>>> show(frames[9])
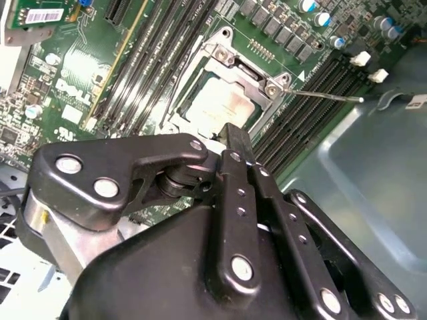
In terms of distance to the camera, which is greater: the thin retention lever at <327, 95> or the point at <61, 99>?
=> the point at <61, 99>
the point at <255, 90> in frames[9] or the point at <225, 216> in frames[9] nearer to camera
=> the point at <225, 216> in frames[9]
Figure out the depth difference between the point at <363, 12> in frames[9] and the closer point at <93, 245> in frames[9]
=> around 4.5 inches
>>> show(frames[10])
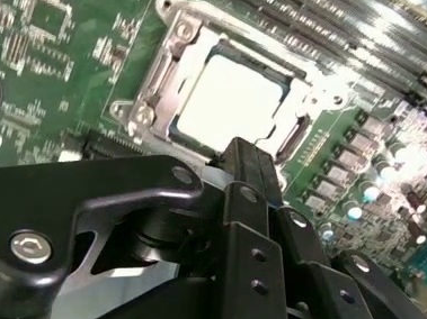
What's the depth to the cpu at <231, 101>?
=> around 8.5 inches
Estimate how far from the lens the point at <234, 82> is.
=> around 8.4 inches
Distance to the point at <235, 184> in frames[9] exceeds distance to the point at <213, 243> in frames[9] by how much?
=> around 1.1 inches
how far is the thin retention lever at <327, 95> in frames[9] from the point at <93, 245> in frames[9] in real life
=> around 5.8 inches
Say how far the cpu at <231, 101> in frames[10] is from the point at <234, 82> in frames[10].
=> around 0.4 inches
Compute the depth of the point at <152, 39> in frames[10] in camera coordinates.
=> around 8.4 inches
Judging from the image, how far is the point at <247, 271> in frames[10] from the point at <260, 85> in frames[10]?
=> around 5.6 inches
